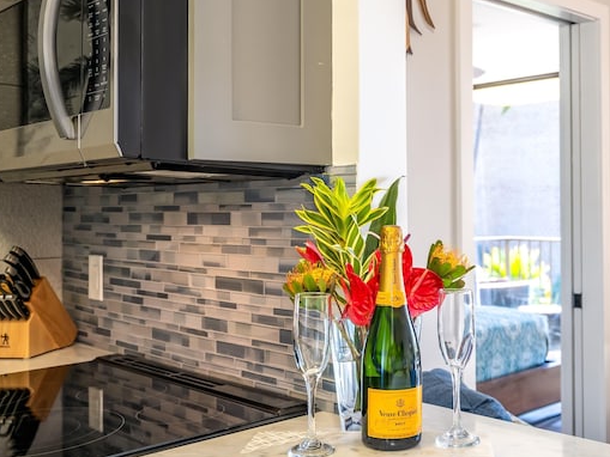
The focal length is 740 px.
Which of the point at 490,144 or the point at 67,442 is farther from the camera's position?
the point at 490,144

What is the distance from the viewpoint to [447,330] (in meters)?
1.06

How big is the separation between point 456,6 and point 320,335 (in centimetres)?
166

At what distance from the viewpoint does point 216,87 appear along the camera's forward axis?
1256 mm

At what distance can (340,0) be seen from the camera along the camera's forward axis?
1339 millimetres

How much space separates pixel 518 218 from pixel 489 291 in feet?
2.73

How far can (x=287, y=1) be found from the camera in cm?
135

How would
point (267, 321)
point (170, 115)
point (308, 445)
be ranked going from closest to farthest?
1. point (308, 445)
2. point (170, 115)
3. point (267, 321)

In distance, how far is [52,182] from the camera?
1872 millimetres

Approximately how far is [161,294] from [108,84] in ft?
2.38

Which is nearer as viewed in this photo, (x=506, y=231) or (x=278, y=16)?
(x=278, y=16)

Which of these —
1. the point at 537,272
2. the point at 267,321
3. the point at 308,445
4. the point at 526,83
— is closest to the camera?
the point at 308,445

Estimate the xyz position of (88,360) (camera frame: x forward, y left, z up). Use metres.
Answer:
(1.94, 0.56, -0.34)

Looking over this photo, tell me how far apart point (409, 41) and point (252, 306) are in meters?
1.12

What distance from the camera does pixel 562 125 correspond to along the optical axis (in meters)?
3.22

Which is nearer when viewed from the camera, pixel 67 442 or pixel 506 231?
pixel 67 442

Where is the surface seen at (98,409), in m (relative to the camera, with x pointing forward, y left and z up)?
(1.47, 0.40, -0.36)

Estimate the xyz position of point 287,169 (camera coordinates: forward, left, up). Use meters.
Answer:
(1.34, 0.03, 0.11)

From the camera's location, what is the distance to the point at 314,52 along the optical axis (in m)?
1.36

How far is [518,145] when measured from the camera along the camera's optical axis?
6.90 meters

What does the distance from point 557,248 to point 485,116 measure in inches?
57.8

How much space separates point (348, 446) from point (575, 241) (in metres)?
2.43

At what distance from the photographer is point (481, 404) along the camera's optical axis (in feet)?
5.22
